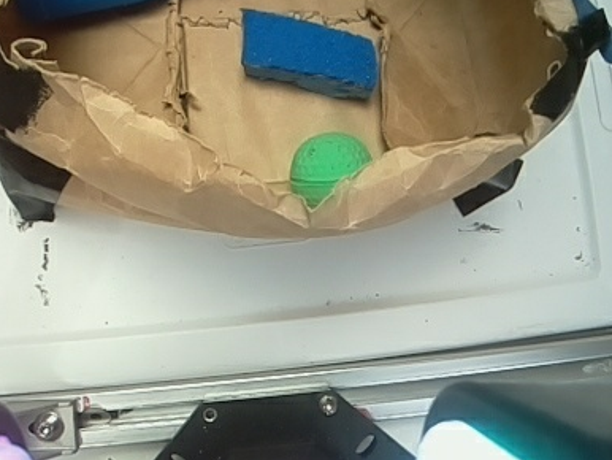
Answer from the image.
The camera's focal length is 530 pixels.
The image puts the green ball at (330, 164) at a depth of 247 millimeters.
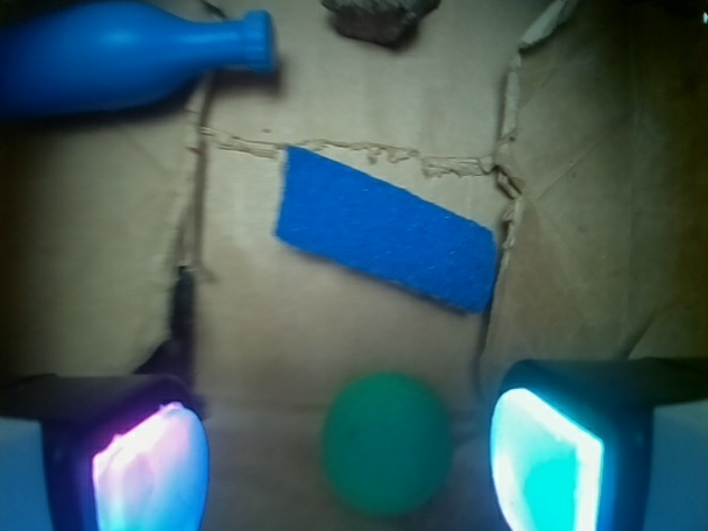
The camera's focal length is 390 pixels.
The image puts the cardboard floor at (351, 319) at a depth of 137 millimeters.
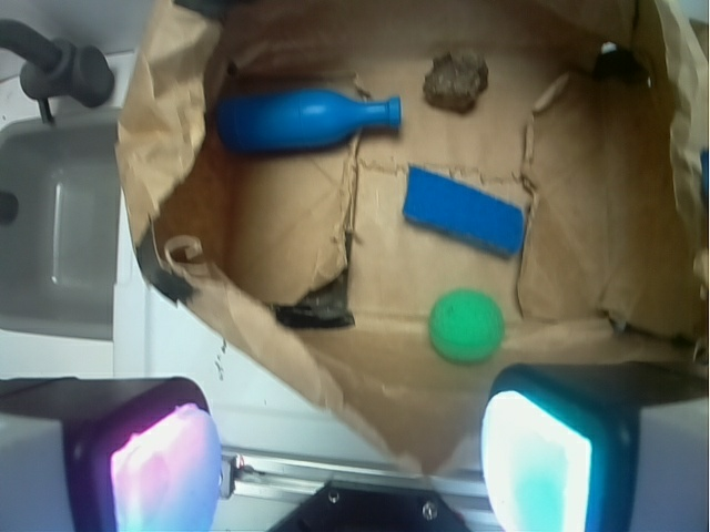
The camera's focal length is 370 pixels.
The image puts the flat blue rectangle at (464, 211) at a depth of 206 millimeters.
